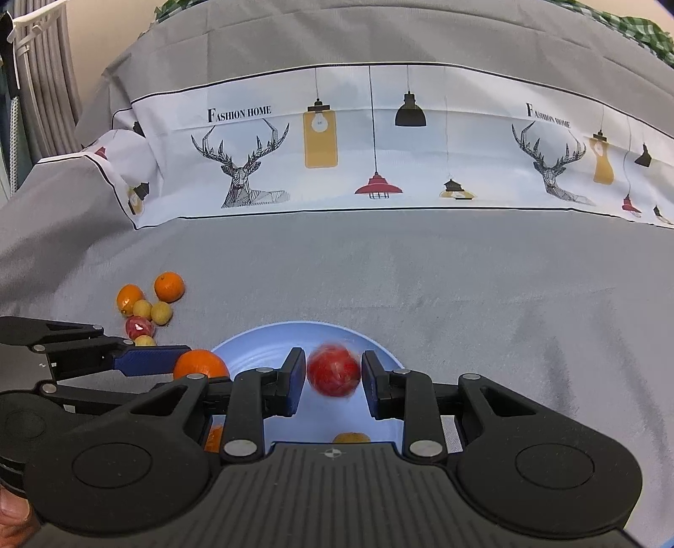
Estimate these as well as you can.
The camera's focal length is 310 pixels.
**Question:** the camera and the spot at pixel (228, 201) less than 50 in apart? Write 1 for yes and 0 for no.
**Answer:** 1

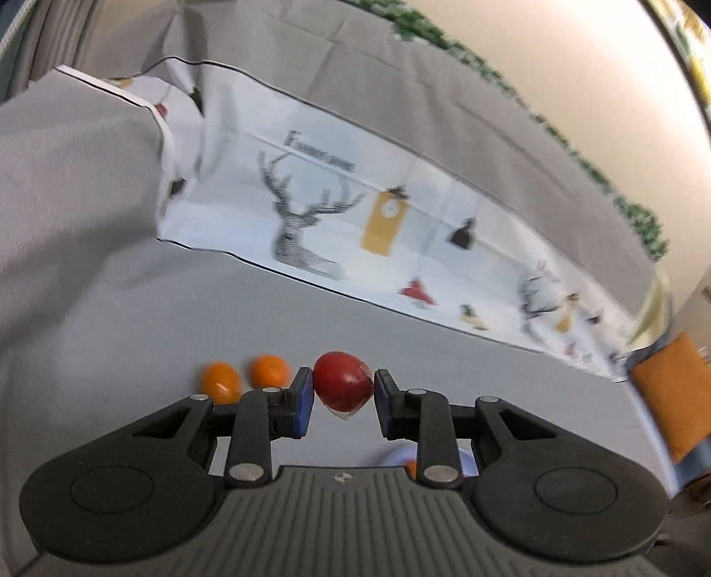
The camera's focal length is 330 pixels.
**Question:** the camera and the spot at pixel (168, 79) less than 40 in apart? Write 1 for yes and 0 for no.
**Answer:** 1

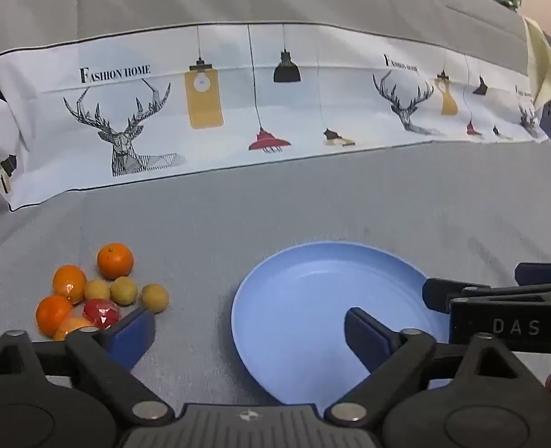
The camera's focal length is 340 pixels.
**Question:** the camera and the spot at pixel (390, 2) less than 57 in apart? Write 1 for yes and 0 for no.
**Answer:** 1

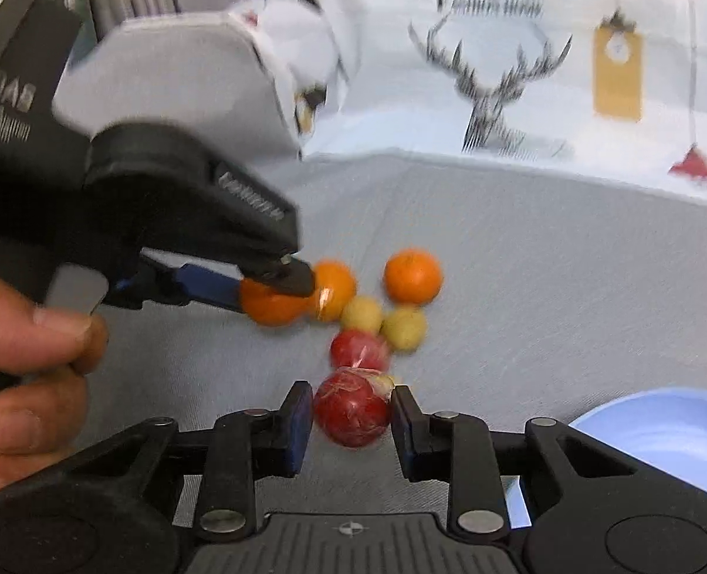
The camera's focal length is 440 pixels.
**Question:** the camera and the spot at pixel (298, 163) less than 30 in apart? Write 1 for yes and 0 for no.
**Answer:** 1

